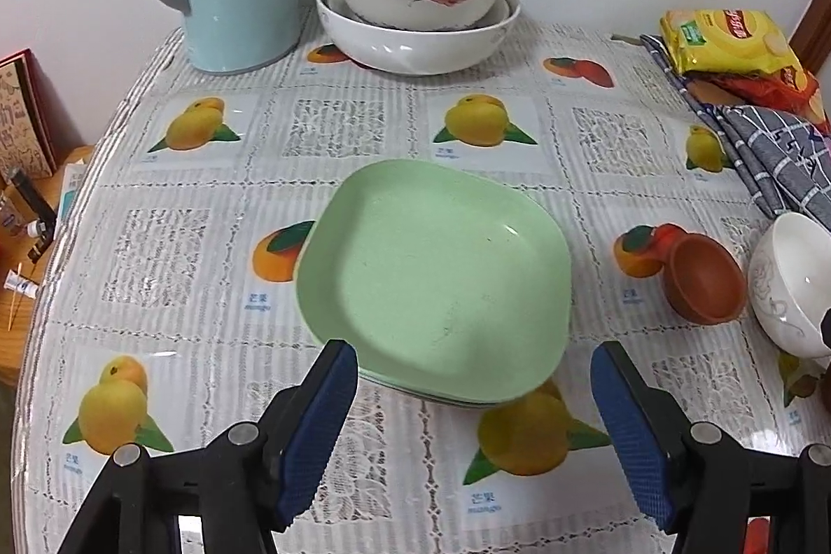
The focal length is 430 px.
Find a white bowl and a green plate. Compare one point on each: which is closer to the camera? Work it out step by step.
White bowl: at (801, 274), depth ~ 29.6 cm
Green plate: at (424, 264), depth ~ 25.4 cm
Comparison: 25.4 < 29.6
Answer: green plate
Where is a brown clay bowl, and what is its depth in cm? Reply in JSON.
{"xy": [704, 283], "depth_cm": 28.7}
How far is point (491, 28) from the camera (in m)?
0.325
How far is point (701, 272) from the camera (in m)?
0.289
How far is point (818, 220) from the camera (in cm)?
30.5
